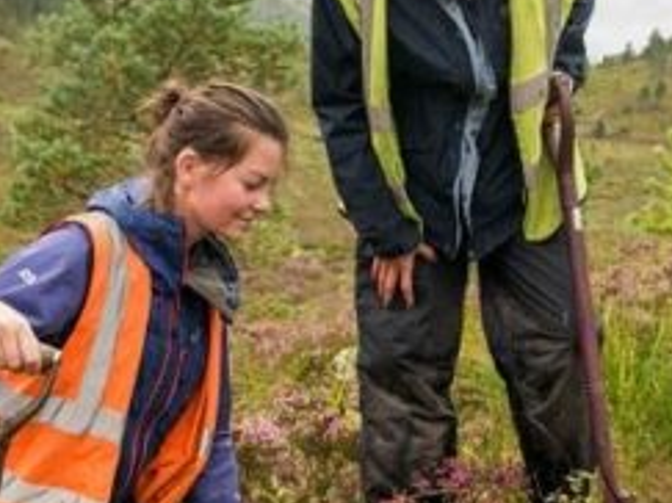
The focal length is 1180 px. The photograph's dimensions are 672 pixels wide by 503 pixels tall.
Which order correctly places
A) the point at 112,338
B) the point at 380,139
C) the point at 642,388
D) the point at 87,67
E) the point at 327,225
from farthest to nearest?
the point at 327,225 > the point at 87,67 > the point at 642,388 > the point at 380,139 > the point at 112,338

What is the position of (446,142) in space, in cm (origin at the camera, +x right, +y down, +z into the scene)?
(36, -35, 383)

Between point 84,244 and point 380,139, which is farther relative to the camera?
point 380,139

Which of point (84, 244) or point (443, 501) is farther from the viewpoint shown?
point (443, 501)

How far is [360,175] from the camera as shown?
3769 mm

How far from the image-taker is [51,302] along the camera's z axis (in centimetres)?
304

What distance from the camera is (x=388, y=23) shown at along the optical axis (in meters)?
3.66

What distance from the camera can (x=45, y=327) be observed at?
3030mm

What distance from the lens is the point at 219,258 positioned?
11.6ft

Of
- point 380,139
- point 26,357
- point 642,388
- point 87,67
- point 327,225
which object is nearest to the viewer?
point 26,357

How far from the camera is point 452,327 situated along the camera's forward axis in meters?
4.02

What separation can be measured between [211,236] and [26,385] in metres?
0.72

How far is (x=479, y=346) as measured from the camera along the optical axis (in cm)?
652

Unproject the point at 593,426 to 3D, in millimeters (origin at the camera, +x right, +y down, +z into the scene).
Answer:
(803, 550, 3603)

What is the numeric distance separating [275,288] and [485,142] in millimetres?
20835

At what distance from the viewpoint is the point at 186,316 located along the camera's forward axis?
11.4 feet

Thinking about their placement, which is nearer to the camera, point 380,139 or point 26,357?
point 26,357

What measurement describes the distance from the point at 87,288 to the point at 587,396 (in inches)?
67.1

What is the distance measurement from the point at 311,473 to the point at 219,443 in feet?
3.08

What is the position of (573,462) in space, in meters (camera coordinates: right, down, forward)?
(0.82, 0.73, 3.96)

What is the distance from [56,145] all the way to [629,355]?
14.2m

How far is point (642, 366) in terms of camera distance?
4.96 m

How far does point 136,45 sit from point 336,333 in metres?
11.2
